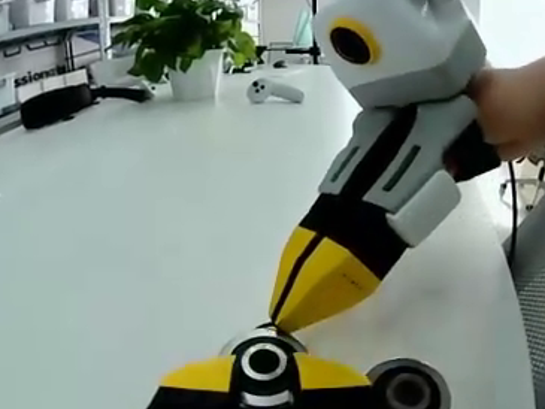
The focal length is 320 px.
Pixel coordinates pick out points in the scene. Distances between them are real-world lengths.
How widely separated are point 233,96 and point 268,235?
0.629 metres

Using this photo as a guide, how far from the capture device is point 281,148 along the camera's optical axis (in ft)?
1.358

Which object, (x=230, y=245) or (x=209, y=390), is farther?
(x=230, y=245)

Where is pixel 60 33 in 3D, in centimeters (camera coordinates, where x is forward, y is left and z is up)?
(188.1, 174.9, 142.8)

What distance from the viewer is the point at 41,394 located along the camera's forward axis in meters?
0.109

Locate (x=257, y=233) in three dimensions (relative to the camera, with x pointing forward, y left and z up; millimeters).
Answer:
(241, 12, -22)

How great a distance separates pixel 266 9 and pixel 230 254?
601.9cm

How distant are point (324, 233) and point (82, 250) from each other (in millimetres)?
197

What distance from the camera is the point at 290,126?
0.508 meters

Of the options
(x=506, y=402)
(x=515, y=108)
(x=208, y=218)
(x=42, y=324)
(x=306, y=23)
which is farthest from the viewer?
(x=306, y=23)

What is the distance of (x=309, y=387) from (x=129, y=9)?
2.988m

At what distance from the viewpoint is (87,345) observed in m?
0.144

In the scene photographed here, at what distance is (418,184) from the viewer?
0.118 m

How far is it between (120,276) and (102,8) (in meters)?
2.516

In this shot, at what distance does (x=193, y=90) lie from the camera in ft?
2.425

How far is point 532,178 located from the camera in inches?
86.30

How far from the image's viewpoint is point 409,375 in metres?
0.111

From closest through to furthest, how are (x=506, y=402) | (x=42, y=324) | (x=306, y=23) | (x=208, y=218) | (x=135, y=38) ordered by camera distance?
(x=506, y=402), (x=42, y=324), (x=208, y=218), (x=135, y=38), (x=306, y=23)

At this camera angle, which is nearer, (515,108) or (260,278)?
(515,108)

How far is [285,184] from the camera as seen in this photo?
316 millimetres

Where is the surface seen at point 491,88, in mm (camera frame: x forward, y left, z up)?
(132, -118, 64)

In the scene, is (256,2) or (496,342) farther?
(256,2)

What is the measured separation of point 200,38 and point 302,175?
0.512 meters
